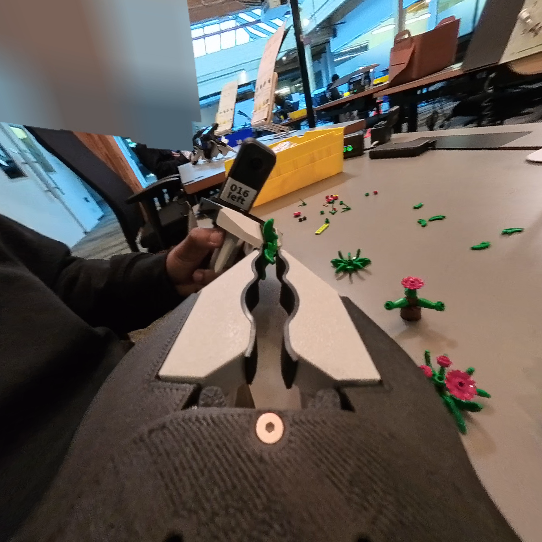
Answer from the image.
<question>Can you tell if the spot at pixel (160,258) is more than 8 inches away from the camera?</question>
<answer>yes</answer>
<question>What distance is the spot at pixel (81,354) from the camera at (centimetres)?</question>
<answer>The spot at pixel (81,354) sits about 18.7 centimetres away.</answer>
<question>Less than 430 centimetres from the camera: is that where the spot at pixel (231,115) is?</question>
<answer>yes</answer>
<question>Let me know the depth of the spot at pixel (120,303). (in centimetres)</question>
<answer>Roughly 30.0 centimetres.</answer>
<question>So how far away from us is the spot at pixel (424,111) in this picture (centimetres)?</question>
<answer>Depth: 398.7 centimetres.</answer>
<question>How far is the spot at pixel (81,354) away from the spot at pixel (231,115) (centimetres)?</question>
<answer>Around 263.3 centimetres.</answer>
